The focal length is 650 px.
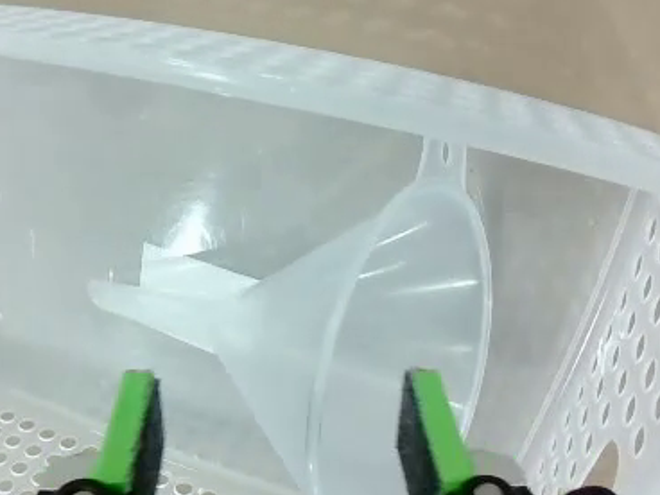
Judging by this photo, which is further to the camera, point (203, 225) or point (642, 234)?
point (203, 225)

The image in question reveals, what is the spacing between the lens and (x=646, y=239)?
18.4cm

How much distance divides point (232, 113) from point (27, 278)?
5.00 inches

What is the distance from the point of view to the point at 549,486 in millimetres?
221

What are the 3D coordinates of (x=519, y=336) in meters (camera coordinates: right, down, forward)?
(0.065, 0.030, 0.213)

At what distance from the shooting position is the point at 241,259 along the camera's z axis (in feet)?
0.744

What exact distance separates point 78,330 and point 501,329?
0.174 metres

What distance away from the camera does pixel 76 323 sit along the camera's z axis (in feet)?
0.862

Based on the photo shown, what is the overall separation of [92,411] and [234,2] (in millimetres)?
201

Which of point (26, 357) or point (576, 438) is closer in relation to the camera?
point (576, 438)

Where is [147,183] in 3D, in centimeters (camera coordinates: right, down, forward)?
(-6.4, -2.3, 22.3)

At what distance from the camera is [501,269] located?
205 mm

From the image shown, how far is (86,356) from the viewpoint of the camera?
26.9cm

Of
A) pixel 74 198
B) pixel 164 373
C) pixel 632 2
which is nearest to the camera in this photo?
pixel 632 2

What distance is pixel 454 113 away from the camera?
0.115 metres

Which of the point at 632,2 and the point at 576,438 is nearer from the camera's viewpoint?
the point at 632,2

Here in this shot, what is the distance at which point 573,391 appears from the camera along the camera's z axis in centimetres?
21.5

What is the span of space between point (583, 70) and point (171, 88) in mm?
129

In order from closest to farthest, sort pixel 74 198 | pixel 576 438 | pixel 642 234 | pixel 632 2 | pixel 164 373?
pixel 632 2
pixel 642 234
pixel 576 438
pixel 74 198
pixel 164 373

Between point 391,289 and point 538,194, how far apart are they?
55 millimetres

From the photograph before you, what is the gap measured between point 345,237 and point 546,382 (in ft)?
0.291

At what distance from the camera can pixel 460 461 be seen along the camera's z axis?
113 millimetres

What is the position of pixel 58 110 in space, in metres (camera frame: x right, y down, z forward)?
(-0.098, -0.050, 0.218)
